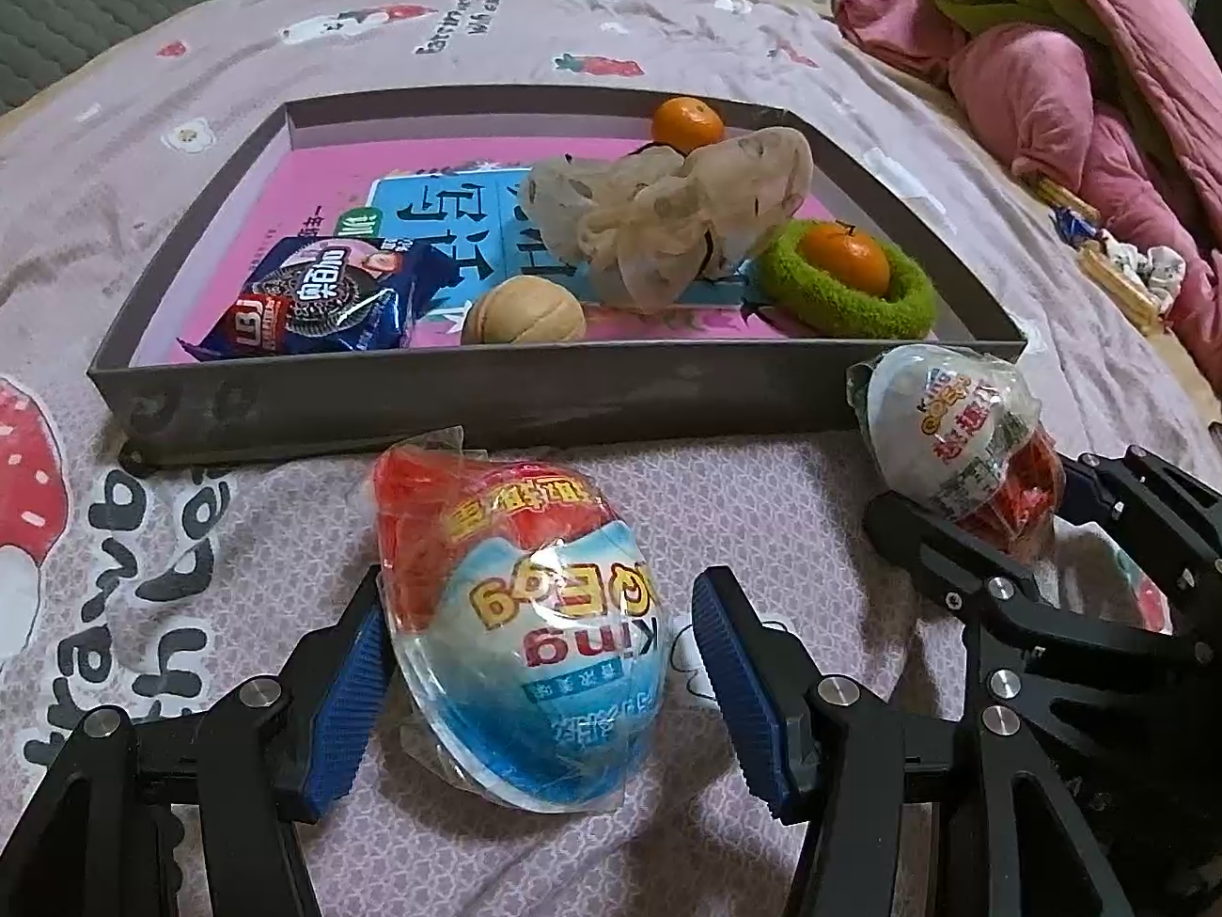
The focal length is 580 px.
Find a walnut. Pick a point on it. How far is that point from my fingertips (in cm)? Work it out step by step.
Where the fingertips would meet: pixel (554, 577), depth: about 13.1 cm
Walnut: pixel (525, 323), depth: about 14.2 cm
Ahead = object depth - fingertip depth = 14.2 - 13.1 = 1.1 cm
Right of the fingertips: about -0.7 cm
Down from the fingertips: about -6.0 cm
Straight-line distance = sqrt(ahead^2 + right^2 + down^2) = sqrt(1.1^2 + (-0.7)^2 + (-6.0)^2) = 6.1 cm
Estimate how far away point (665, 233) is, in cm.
16.7
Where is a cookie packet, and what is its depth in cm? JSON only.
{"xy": [321, 308], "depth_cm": 14.0}
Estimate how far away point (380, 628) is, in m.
0.100
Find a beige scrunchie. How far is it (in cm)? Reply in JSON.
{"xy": [660, 214], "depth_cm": 16.4}
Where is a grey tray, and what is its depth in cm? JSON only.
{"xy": [472, 403], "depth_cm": 14.2}
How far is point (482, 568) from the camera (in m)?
0.091
